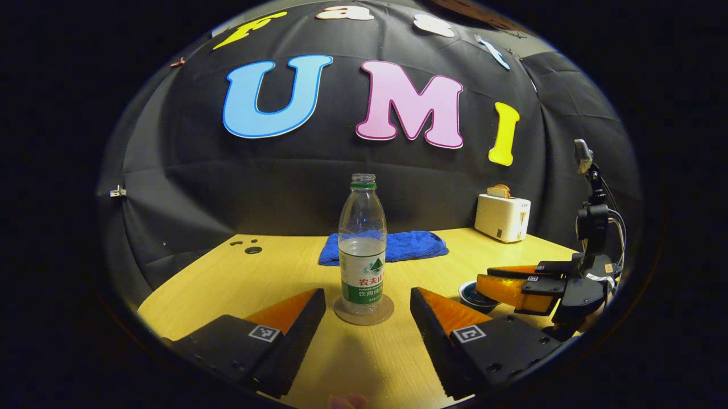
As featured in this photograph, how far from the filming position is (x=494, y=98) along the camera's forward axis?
43.4 cm

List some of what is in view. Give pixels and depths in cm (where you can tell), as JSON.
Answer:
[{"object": "pale wooden table", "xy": [273, 272], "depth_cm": 34.9}, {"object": "folded blue towel", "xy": [392, 245]}, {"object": "round brown coaster", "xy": [365, 320]}, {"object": "small dark round teacup", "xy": [475, 295]}]

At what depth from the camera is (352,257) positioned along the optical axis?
0.20 meters

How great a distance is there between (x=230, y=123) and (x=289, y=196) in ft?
0.98

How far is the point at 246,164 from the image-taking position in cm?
40.1

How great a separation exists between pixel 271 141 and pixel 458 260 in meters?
0.59

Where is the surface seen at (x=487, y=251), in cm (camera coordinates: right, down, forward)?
(35.6, 14.7, 45.2)

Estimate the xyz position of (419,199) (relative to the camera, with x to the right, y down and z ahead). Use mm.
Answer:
(151, -30, 531)

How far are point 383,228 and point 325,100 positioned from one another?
0.39 m

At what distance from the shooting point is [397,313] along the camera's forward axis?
0.25 m

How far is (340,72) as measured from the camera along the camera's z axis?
13.78 inches

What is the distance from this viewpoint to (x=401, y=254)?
17.29 inches

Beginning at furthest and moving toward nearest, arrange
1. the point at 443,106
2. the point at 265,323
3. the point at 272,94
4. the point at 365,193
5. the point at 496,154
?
1. the point at 496,154
2. the point at 443,106
3. the point at 272,94
4. the point at 365,193
5. the point at 265,323

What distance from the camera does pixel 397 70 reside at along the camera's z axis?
1.206 feet

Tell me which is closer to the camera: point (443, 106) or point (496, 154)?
point (443, 106)

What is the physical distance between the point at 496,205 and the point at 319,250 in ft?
1.90

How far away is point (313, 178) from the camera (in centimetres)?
45.0

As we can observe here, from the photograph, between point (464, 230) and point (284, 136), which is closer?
point (284, 136)
